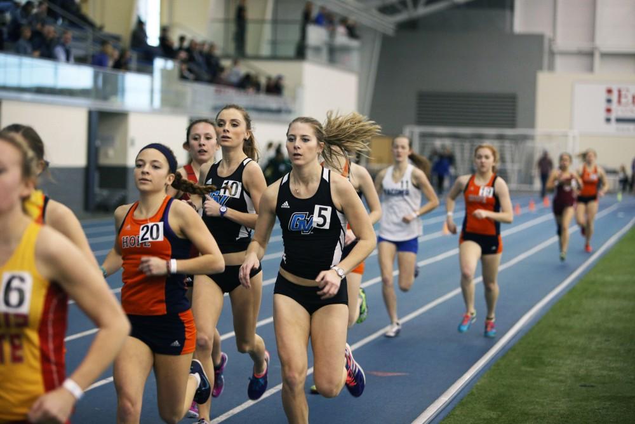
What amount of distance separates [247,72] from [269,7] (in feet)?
17.9

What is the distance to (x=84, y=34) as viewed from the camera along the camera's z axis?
76.4 ft

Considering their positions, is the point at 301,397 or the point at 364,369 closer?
the point at 301,397

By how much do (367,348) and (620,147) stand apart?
38.6m

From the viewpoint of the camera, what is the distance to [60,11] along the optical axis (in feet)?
76.7

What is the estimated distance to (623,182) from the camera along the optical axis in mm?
43562

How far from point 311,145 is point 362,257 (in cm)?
76

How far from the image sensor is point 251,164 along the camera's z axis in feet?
22.1

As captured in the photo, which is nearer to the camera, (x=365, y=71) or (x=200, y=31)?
(x=200, y=31)

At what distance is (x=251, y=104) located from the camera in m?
29.6

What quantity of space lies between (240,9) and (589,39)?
22275 millimetres

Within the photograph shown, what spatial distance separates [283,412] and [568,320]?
556 cm

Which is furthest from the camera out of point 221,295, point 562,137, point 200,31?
point 562,137

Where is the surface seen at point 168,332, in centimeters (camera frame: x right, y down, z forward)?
(-83, 67, 523)

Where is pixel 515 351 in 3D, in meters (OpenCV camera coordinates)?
(2.04, 1.44, 9.70)

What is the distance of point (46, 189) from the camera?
20750 mm

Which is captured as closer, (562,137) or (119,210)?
(119,210)

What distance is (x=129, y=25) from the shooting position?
2878 cm

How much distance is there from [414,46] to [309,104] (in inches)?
601

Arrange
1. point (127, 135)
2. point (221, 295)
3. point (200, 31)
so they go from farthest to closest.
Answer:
point (200, 31), point (127, 135), point (221, 295)

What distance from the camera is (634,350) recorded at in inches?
382

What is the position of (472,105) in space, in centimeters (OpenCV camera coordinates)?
(790, -545, 4806)

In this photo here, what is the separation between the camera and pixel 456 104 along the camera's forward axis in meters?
48.2
